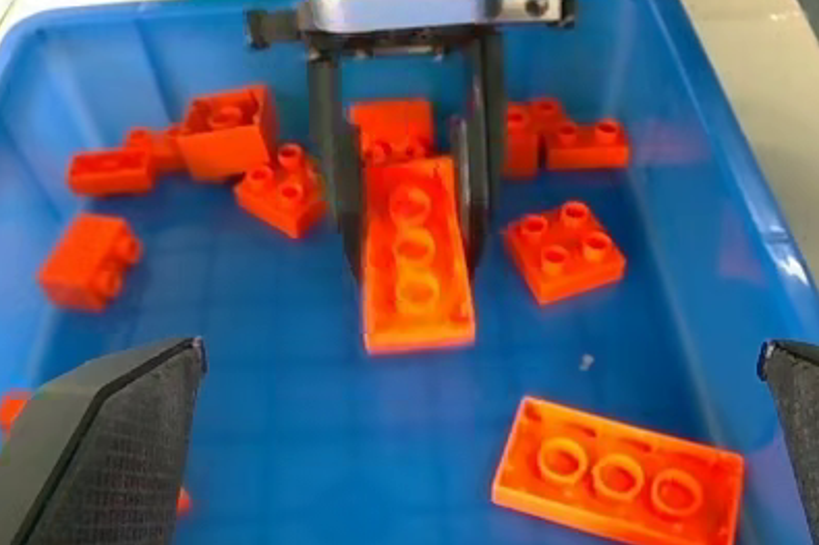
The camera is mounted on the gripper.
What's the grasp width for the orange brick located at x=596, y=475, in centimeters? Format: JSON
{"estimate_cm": 2.9}

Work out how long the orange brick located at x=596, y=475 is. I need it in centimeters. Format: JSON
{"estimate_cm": 5.9}

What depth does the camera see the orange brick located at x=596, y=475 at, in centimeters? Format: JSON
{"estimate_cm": 20.8}

